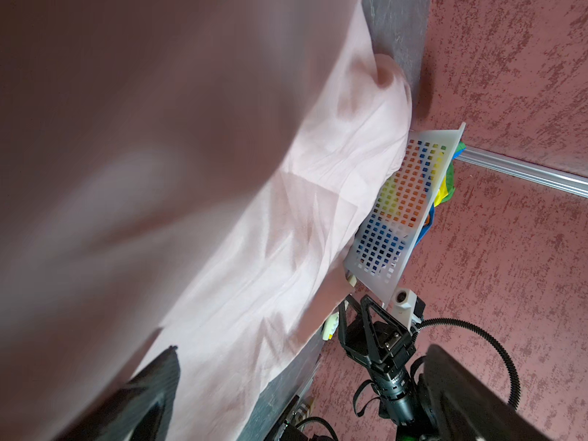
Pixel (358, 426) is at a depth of 76cm.
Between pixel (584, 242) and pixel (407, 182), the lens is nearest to pixel (407, 182).
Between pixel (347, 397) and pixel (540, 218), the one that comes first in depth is pixel (540, 218).
